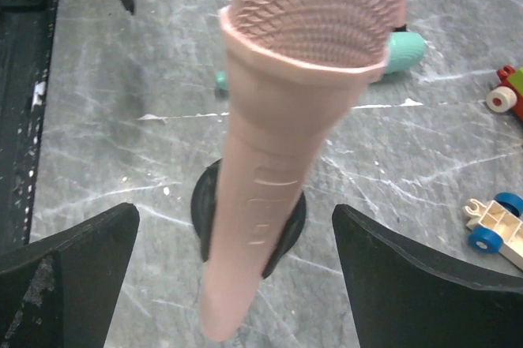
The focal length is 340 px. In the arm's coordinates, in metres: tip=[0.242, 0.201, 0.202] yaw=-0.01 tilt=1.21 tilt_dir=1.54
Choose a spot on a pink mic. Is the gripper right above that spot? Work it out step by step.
Pink mic: pixel (276, 163)
Spot straight below the gripper: (232, 212)
Offset right in the picture ≈ 0.015 m
Offset up in the picture ≈ 0.007 m
Picture right, in the arm's axes = (cos(yaw), sin(yaw)) = (cos(-0.01), sin(-0.01)) = (1.000, -0.010)
Picture up, in the arm's axes = (-sin(yaw), cos(yaw)) = (0.010, 1.000)
Move = offset right × picture right + offset up × picture up = 0.015 × (1.000, -0.010) + 0.007 × (0.010, 1.000) = (0.015, 0.007) m
New position = tip + move = (0.242, 0.201) + (0.015, 0.007) = (0.257, 0.208) m
Length of the move = √(0.015² + 0.007²) = 0.017 m
Lined up (within 0.02 m)? 0.017 < 0.02, so yes
